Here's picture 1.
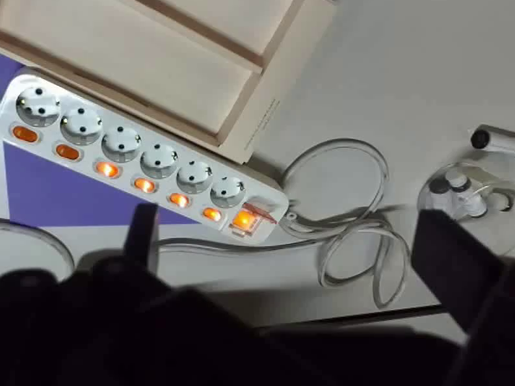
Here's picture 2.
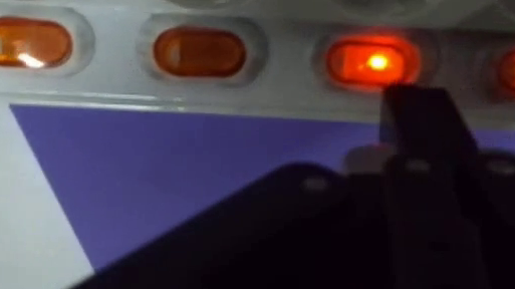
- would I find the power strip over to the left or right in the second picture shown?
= right
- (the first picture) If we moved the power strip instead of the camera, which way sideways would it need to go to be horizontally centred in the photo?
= right
